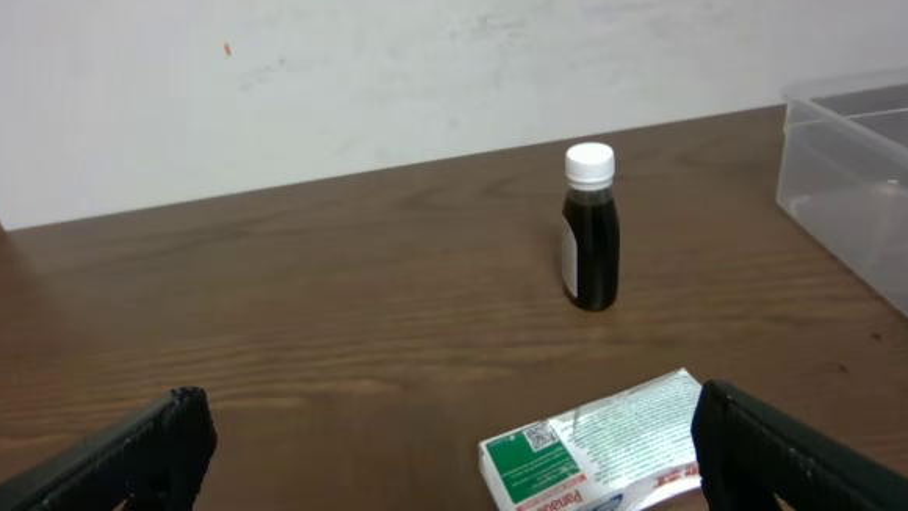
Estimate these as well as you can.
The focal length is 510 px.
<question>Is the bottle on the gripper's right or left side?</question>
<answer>Right.</answer>
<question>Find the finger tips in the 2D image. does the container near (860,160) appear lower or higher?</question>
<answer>Higher.</answer>
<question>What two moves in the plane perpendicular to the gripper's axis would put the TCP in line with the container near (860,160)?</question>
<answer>Right 0.274 metres, then down 0.031 metres.</answer>
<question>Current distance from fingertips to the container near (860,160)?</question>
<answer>~0.368 metres.</answer>
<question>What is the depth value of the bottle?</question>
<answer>~0.329 metres.</answer>
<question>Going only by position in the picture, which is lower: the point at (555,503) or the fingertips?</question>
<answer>The point at (555,503).</answer>
